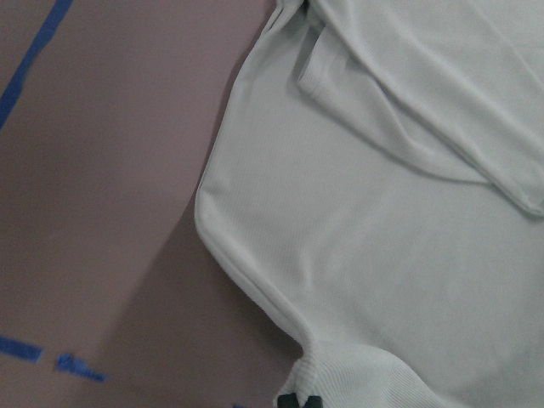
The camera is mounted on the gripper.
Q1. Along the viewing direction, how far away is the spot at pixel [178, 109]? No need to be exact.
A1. 0.32 m

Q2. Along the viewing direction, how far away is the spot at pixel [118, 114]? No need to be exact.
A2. 0.30 m

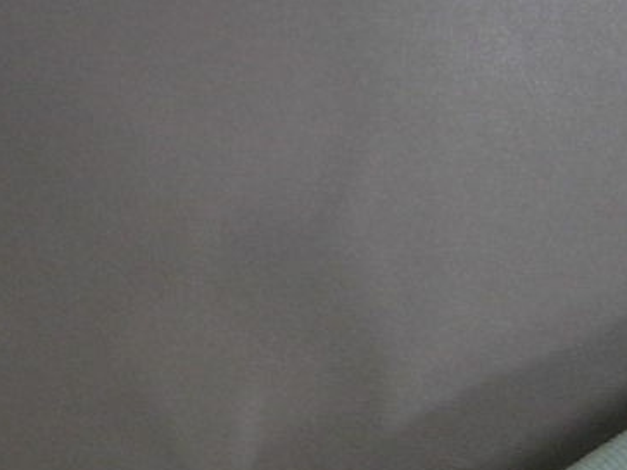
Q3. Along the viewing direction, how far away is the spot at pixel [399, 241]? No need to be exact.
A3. 0.18 m

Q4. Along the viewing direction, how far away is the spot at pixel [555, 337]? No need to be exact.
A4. 0.19 m

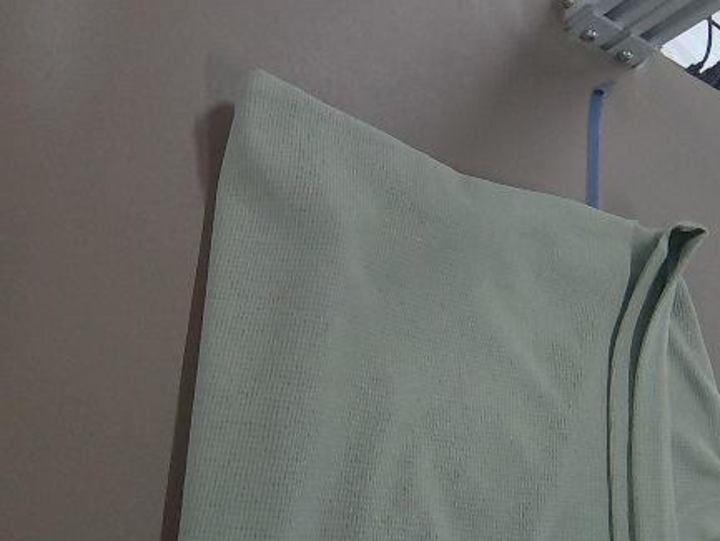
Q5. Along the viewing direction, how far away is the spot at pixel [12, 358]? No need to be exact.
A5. 0.28 m

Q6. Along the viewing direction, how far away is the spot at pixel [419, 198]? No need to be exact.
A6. 0.41 m

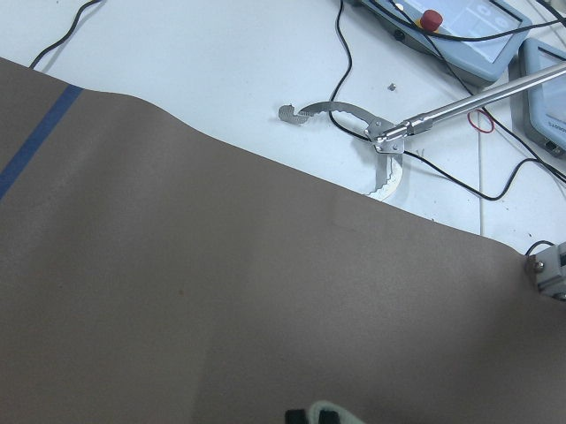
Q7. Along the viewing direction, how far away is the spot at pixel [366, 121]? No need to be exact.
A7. 0.48 m

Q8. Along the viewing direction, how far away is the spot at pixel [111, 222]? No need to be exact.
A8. 0.25 m

